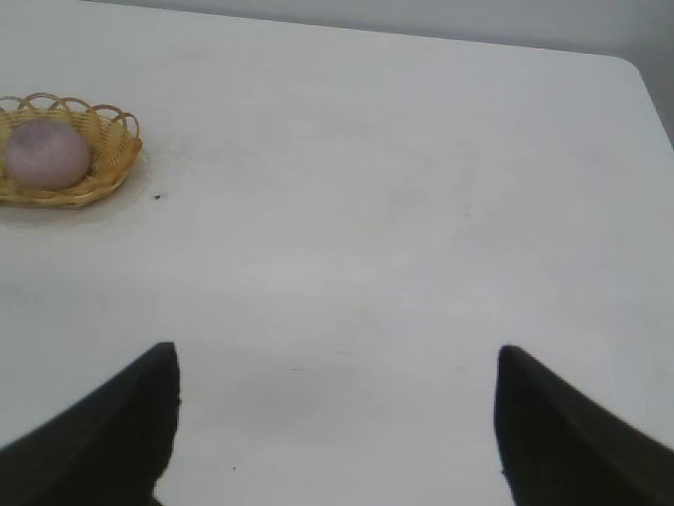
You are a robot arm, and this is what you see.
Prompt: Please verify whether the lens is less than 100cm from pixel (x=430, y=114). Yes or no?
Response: Yes

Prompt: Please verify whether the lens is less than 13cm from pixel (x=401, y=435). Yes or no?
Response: No

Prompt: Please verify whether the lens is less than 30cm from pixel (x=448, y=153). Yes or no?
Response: No

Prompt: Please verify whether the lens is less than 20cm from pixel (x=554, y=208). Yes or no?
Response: No

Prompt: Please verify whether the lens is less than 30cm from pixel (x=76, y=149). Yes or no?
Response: No

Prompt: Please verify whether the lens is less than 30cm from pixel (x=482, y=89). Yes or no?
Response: No

